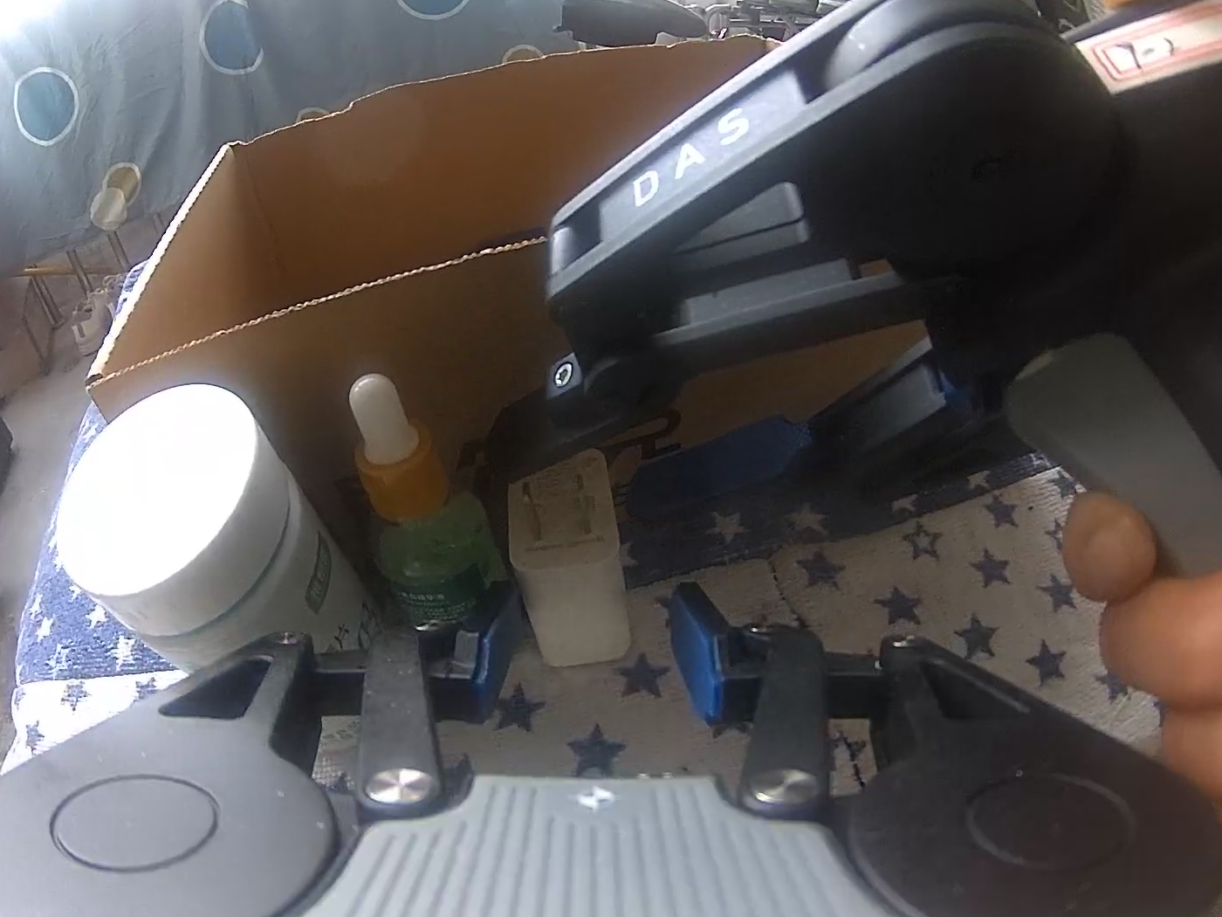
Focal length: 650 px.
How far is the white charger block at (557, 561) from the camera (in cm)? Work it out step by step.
Real span ≈ 2.7 cm
Endpoints: (513, 568), (620, 553)
Apparent span = sqrt((620 - 513)^2 + (568 - 553)^2) = 108 px
Distance from the camera = focal length * real span / apparent span = 650 * 2.7 / 108 = 16.3 cm
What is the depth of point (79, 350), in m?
1.34
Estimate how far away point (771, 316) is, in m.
0.10
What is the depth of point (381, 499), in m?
0.15
